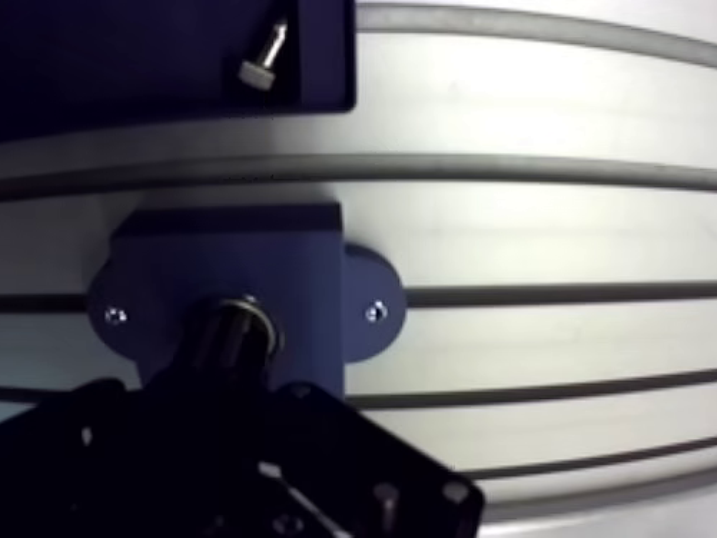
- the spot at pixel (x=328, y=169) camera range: 184 mm
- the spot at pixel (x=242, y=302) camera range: 172 mm
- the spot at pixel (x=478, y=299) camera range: 209 mm
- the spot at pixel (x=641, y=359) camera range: 225 mm
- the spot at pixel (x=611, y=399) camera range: 234 mm
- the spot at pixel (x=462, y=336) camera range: 213 mm
